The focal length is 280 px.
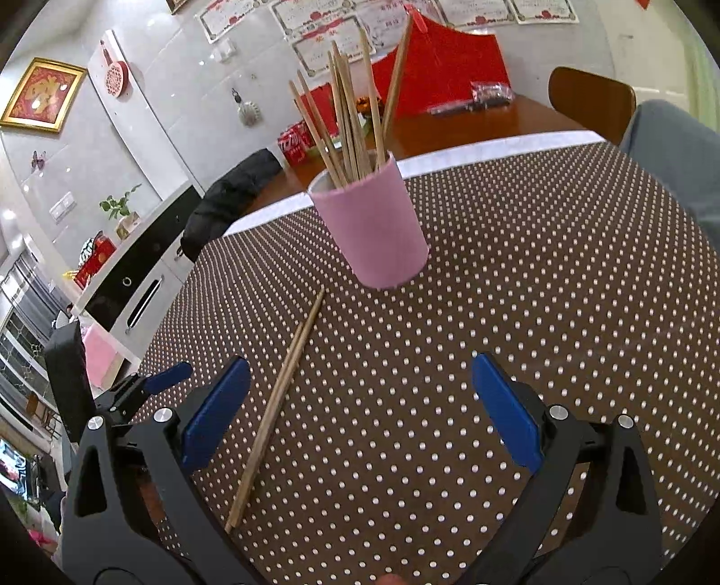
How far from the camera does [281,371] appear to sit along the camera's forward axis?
0.771 ft

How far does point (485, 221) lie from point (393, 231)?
115mm

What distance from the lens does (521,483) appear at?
10.5cm

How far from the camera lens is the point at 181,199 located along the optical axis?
1.171 m

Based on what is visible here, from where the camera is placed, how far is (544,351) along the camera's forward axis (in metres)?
0.156

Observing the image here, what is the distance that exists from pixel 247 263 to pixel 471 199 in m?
0.350

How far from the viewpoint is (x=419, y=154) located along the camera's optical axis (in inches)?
18.82

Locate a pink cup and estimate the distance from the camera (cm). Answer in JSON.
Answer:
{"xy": [371, 230], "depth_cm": 22.5}

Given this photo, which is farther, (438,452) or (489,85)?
(489,85)

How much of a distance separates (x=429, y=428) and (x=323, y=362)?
0.361 ft

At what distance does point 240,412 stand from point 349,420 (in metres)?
0.117

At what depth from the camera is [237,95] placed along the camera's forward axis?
90.6 cm

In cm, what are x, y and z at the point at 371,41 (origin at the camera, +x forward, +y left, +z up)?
(71.3, -3.6, 83.2)

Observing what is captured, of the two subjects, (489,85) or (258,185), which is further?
(258,185)

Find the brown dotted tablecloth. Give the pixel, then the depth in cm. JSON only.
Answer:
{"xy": [518, 293], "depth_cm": 19.8}

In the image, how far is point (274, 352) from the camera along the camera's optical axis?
26.6cm

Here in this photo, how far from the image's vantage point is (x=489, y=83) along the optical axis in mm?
596

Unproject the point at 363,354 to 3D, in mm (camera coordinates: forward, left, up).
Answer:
(222, -1, -63)

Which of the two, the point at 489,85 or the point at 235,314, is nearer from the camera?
the point at 235,314
